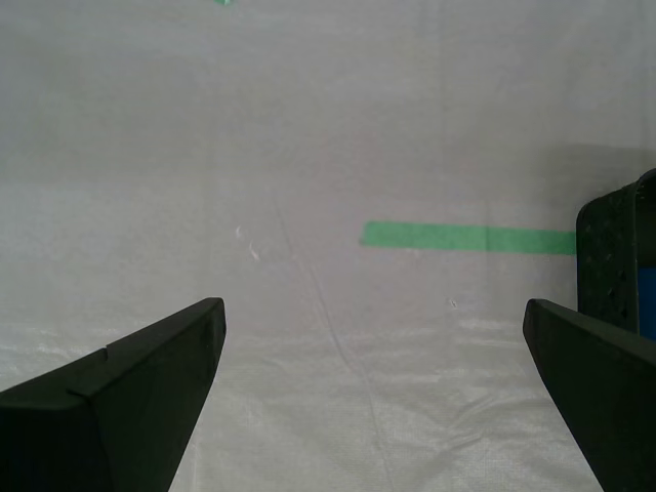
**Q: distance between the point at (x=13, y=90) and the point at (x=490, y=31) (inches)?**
about 14.3 in

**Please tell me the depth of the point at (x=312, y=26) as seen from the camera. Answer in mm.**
about 308 mm

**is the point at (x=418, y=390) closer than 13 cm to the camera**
no

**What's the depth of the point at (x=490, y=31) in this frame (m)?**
about 0.322 m

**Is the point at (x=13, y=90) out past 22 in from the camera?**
no

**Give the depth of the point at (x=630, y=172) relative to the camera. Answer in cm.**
about 32.1 cm

